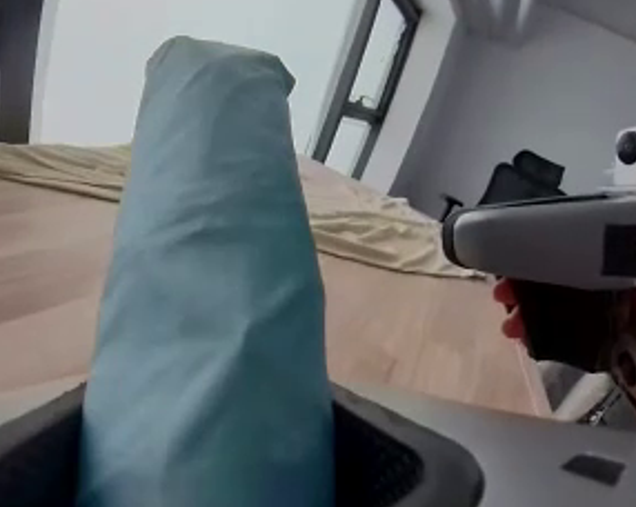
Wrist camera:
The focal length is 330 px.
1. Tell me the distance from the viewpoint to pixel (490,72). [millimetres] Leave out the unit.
3000
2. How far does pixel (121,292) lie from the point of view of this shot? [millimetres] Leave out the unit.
83
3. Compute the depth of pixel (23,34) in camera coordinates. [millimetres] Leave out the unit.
398
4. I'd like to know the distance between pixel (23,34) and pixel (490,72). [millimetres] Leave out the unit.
3666
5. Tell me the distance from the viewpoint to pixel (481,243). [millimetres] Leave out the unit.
146
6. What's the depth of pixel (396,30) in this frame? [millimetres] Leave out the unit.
2287
